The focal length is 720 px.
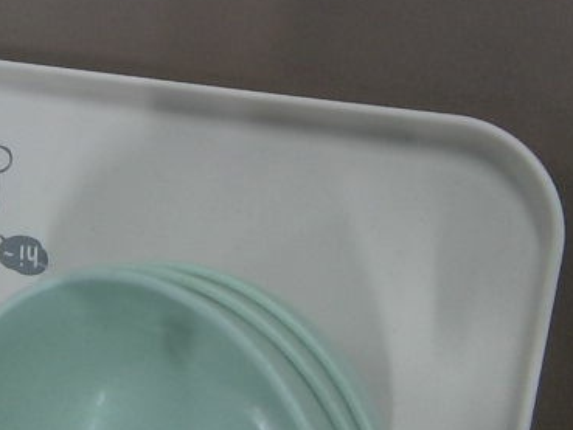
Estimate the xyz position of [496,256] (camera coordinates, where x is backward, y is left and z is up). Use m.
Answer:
(-0.226, -0.063, -0.012)

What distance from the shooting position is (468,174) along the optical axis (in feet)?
0.752

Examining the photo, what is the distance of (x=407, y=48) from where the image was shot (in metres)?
0.238

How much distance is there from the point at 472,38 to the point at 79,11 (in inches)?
6.22

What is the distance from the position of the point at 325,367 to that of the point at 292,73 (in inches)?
3.97

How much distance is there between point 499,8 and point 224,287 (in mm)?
125

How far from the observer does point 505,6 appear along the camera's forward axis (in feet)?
0.745

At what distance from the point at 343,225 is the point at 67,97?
12.9cm

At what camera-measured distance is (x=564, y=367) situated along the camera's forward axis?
22.1 cm

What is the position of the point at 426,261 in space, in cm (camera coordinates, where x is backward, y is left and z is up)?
(-23.4, -4.4, -1.5)

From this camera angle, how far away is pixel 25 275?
297mm

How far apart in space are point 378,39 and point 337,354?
0.105m

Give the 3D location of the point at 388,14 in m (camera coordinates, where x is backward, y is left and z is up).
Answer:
(-0.241, -0.034, 0.067)

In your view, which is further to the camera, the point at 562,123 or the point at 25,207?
the point at 25,207

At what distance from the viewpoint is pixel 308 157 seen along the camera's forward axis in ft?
0.819

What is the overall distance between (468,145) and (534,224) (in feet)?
0.100

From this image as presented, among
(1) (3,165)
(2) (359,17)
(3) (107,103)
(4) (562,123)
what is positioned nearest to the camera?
(4) (562,123)

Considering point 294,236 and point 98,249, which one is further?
point 98,249

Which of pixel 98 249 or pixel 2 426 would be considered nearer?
pixel 2 426

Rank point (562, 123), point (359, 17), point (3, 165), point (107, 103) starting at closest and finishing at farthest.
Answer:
point (562, 123) → point (359, 17) → point (107, 103) → point (3, 165)

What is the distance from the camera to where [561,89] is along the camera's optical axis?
221mm

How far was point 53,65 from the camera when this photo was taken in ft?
0.963

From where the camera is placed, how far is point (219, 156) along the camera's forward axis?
0.262 metres
